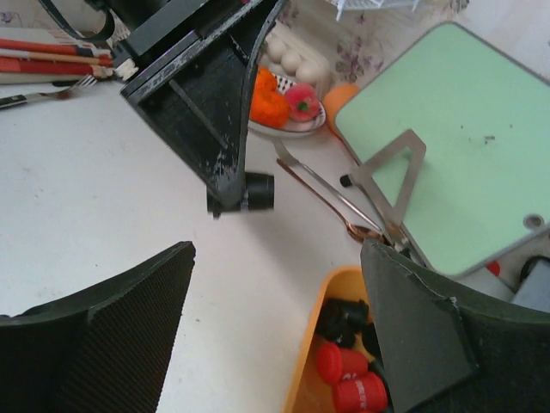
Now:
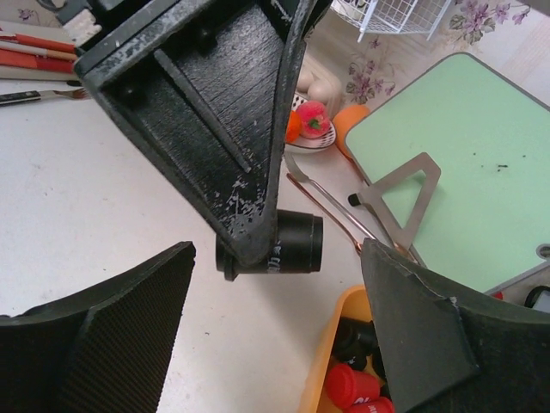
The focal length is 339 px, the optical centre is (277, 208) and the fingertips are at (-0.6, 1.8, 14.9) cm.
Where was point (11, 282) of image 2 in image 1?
[6, 282]
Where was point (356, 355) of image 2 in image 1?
[343, 334]
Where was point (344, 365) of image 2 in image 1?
[331, 344]
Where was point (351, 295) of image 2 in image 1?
[338, 275]
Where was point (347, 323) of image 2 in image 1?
[334, 303]
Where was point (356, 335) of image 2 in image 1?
[343, 314]
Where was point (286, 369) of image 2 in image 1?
[276, 340]
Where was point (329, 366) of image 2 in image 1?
[313, 344]
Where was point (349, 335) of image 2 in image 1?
[335, 314]
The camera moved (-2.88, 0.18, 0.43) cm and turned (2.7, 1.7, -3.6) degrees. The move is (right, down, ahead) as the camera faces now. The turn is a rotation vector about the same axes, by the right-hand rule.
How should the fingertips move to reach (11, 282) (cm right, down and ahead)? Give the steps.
Same point in image 1: (6, 282)
Lens distortion: small
Corrected for the turn = (6, 282) rotated by (-2.7, -1.7, 3.6) degrees = (-19, 283)
Shift in x = -19 - 11 = -30 px
Pixels from centre = -19 - 277 = -296 px
Depth = (focal length × move right - pixels from centre × move ahead) / shift = (339 × (-2.88) - (-296) × 0.43) / (-30) = (-976.32 - (-127.28)) / (-30) = -849.04 / (-30) = 28.3 cm
Right of the camera ≈ -22.5 cm
Down from the camera ≈ 6.3 cm
From the fingertips = (right, down, depth) - fingertips = (-22.5, 6.3, 28.3) - (-0.6, 1.8, 14.9) = (-21.9, 4.5, 13.4) cm
Between the fingers? no
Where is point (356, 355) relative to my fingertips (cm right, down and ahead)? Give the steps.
Same point in image 1: (343, 334)
Lens distortion: small
Corrected for the turn = (343, 334) rotated by (-2.7, -1.7, 3.6) degrees = (325, 355)
Shift in x = 325 - 356 = -31 px
Pixels from centre = 325 - 277 = 48 px
Depth = (focal length × move right - pixels from centre × move ahead) / shift = (339 × (-2.88) - 48 × 0.43) / (-31) = (-976.32 - 20.64) / (-31) = -996.96 / (-31) = 32.2 cm
Right of the camera = (x - centre x) × depth / focal length = (356 - 277) × 32.2 / 339 = 7.5 cm
Down from the camera = (y - centre y) × depth / focal length = (355 - 208) × 32.2 / 339 = 14.0 cm
From the fingertips = (right, down, depth) - fingertips = (7.5, 14.0, 32.2) - (-0.6, 1.8, 14.9) = (8.1, 12.2, 17.3) cm
Between the fingers? no
